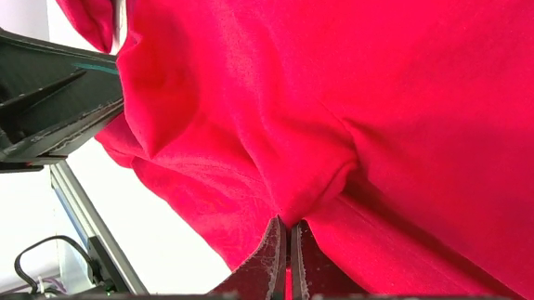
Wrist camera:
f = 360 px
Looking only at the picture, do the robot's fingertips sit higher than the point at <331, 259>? yes
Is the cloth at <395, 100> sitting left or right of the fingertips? right
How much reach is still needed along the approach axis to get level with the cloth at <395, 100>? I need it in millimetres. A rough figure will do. 19
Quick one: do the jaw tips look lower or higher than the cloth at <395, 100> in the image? lower
